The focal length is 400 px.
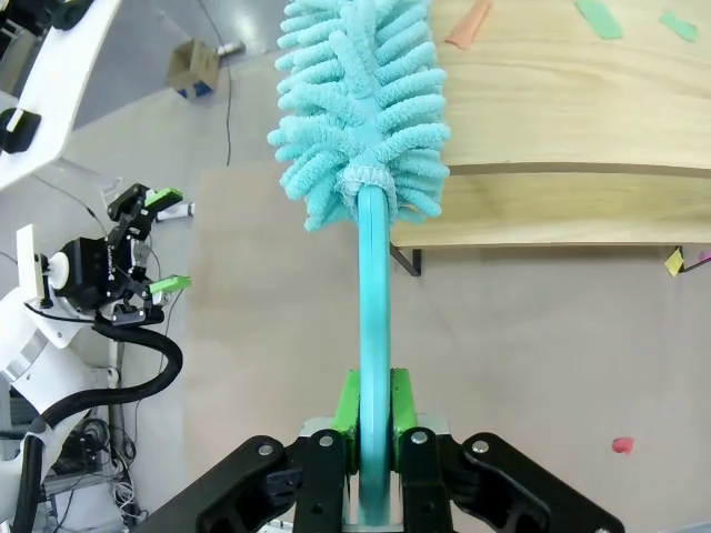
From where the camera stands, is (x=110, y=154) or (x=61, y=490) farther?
(x=110, y=154)

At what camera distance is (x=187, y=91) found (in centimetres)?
187.1

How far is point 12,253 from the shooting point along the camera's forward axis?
2289mm

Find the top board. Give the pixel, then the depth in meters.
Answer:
(556, 101), 0.198 meters

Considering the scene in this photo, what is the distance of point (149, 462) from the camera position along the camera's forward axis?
64.87 inches

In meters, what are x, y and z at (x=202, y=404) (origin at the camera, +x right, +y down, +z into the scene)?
(-0.255, 0.220, 0.624)

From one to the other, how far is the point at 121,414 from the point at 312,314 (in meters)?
1.734

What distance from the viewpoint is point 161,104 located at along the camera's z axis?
2019 mm

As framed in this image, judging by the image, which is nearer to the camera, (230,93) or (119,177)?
(230,93)

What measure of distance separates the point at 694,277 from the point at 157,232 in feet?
6.755

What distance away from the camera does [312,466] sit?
9.3cm

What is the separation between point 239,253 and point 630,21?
2.002 feet

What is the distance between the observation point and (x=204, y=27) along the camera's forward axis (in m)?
2.031

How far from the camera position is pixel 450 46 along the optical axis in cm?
22.4

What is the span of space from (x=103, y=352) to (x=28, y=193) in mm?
1704

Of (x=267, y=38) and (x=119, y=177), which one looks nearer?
(x=267, y=38)

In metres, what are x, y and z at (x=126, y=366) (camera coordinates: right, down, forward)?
(-1.147, 0.465, 1.768)

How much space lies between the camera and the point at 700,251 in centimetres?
42.7
